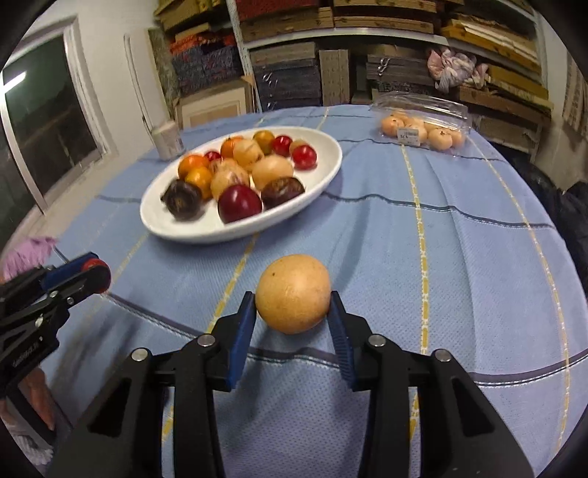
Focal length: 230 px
- viewer distance to the dark purple fruit seen at 182,198: 22 centimetres
- range to the tan fruit seen at 293,294: 10 centimetres
- the tan fruit seen at 293,294 measured width: 4 centimetres
- Distance (the dark purple fruit seen at 182,198, the tan fruit seen at 293,294): 18 centimetres
